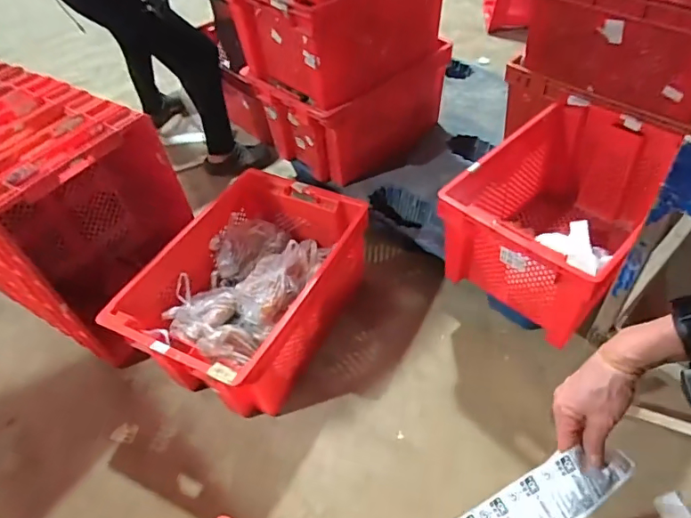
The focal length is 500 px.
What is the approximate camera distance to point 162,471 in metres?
1.276

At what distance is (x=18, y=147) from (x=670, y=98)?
5.832ft

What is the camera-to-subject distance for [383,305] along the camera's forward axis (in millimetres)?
1550

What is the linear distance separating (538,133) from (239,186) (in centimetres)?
90.9

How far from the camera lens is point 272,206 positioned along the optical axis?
1.587m

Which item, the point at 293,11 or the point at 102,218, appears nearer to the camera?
the point at 293,11

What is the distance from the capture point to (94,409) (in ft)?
5.006

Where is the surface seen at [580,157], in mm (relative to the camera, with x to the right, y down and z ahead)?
(716, -311, 1468)

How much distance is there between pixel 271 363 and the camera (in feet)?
4.099

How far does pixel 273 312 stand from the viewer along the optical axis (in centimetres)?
133.9

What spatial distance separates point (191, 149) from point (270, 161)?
0.408 meters

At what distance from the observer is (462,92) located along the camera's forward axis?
2.230m

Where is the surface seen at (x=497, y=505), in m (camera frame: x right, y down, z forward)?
(0.147, 0.239, 0.473)

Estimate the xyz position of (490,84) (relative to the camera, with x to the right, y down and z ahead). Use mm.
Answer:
(671, -809, 2260)

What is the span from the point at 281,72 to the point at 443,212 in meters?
0.800

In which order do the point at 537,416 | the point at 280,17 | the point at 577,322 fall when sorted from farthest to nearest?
1. the point at 280,17
2. the point at 537,416
3. the point at 577,322

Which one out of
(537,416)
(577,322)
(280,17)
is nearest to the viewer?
(577,322)

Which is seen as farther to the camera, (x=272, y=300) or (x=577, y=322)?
(x=272, y=300)

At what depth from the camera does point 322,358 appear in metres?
1.455

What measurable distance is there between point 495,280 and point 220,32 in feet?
5.481

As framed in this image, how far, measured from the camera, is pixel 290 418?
131.2 cm

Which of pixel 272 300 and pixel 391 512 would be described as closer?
pixel 391 512

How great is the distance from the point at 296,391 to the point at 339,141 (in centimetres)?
81.0
